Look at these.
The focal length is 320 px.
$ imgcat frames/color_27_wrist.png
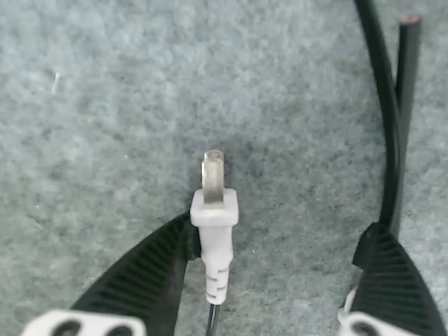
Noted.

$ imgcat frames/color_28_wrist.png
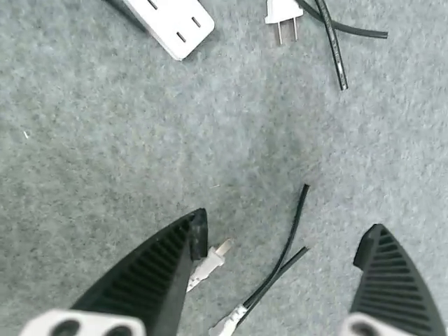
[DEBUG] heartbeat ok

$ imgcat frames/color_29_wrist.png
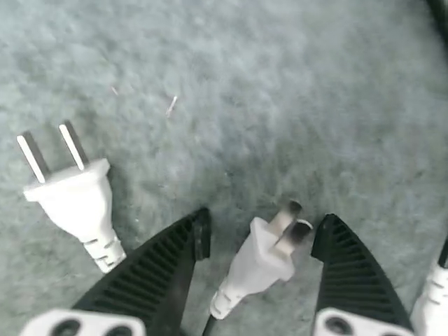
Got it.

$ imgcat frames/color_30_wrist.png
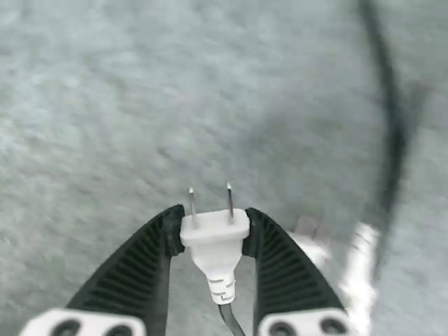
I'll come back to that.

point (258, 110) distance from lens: 6.1 in
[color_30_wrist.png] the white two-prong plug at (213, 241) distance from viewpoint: 4.5 in
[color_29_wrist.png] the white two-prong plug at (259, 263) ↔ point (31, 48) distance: 3.8 in
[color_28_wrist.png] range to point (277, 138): 10.2 in
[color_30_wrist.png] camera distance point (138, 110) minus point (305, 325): 3.0 in
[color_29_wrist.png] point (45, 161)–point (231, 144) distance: 2.5 in
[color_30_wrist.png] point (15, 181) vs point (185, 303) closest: Point (15, 181)
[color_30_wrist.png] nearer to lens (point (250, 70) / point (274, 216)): Point (250, 70)
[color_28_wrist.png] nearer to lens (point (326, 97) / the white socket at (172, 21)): The white socket at (172, 21)
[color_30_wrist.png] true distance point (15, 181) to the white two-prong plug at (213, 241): 4.5 in
